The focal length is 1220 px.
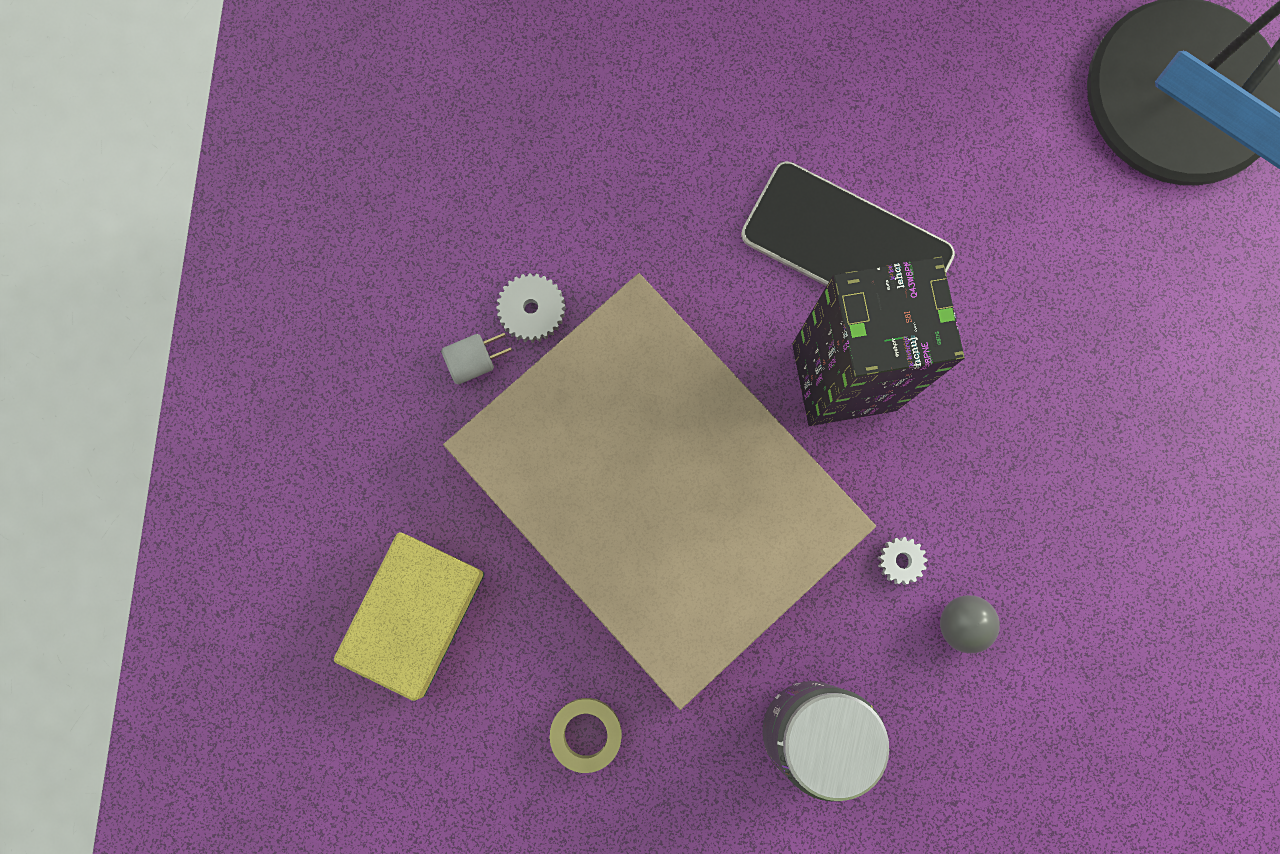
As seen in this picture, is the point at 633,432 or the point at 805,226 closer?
the point at 633,432

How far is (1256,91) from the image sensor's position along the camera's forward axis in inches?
38.30

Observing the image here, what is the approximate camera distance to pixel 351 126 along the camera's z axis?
97.9 cm

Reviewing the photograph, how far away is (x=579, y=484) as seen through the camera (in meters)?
0.894

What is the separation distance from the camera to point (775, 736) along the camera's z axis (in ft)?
2.708

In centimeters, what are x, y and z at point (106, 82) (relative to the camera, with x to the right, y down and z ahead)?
(-83.6, -54.0, 190.7)

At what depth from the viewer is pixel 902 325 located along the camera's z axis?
757mm

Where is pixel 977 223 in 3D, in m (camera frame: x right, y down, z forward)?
(0.270, -0.163, 0.972)

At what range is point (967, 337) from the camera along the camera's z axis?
95.7cm

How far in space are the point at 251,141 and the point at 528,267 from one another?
9.71 inches

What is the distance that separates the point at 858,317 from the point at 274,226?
0.483 m

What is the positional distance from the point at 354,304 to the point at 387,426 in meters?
0.101

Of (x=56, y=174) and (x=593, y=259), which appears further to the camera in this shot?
(x=56, y=174)

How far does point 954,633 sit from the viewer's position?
2.909ft

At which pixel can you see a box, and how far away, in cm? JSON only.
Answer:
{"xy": [659, 489], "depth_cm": 89.4}

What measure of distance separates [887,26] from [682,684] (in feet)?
1.822

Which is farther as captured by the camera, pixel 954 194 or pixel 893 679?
pixel 954 194

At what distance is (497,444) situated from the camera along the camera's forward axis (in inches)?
35.35
